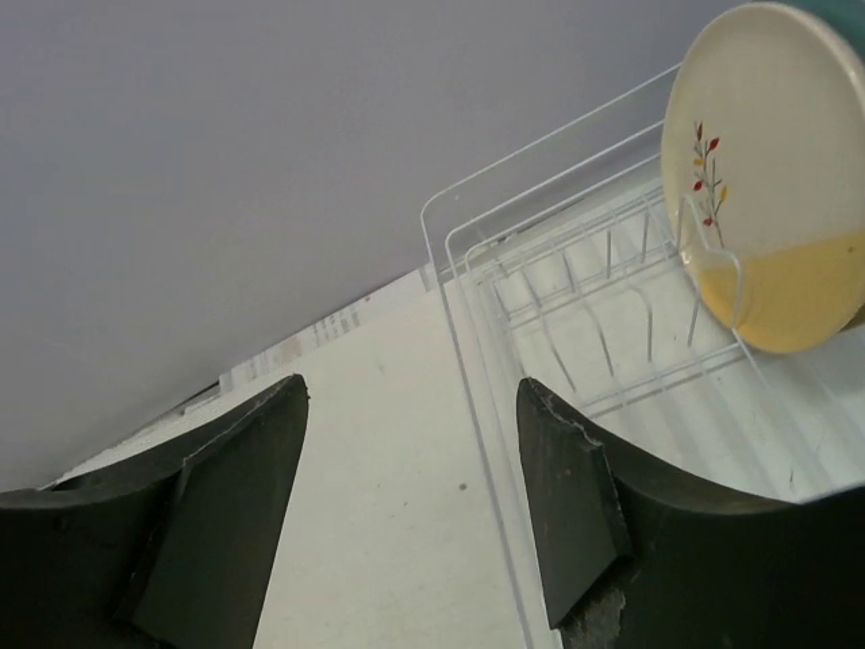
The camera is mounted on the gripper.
Input: In which direction and by how much should the end effector translate sideways to align with the dish rack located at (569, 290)? In millimetres, please. Reply in plain English.
Output: 130 mm right, more or less.
Input: How much more must the gripper move forward for its fingers to be level with the dish rack? In millimetres, please. Reply in plain English.
Output: Approximately 258 mm.
Input: Give the horizontal offset in the image from the fingertips to the flowered plate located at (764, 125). In millimetres, please. Reply in plain English.
Output: Estimate: 198 mm right.
Input: How much more must the gripper move forward for its fingers to be level with the flowered plate? In millimetres, please. Reply in plain English.
Output: Approx. 206 mm.
